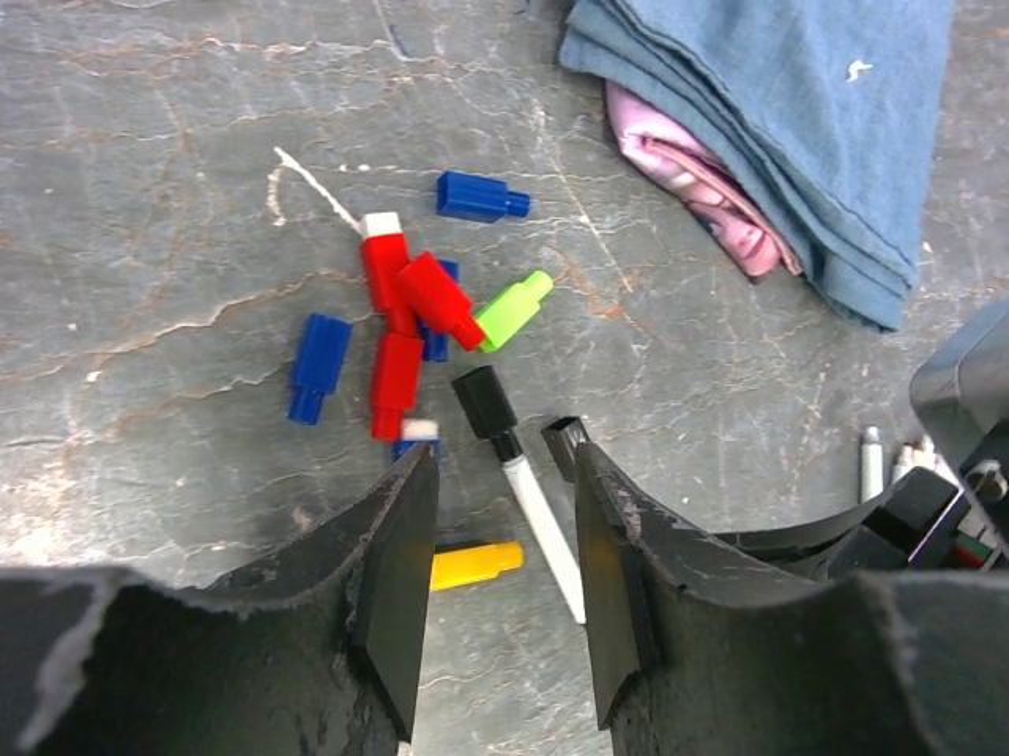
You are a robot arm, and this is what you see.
the blue cloth located at (828, 150) vs the blue cap located at (327, 334) closest ... the blue cap
the blue cap located at (327, 334) width (real) ... 1.3 cm
length of the blue cap located at (327, 334) ... 3.2 cm
lens-to-yellow cap located at (457, 567) distance ... 19.9 cm
